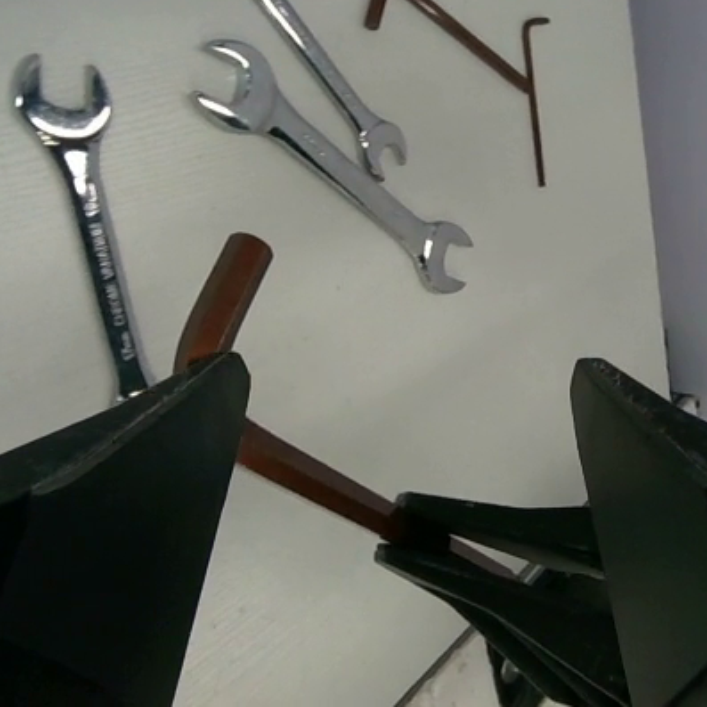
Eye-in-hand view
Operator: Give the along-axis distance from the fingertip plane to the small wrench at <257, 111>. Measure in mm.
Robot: approximately 208 mm
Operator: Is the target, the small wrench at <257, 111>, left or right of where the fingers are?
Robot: left
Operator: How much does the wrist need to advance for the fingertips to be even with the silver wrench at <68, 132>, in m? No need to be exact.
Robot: approximately 0.15 m
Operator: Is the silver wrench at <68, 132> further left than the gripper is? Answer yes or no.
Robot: yes
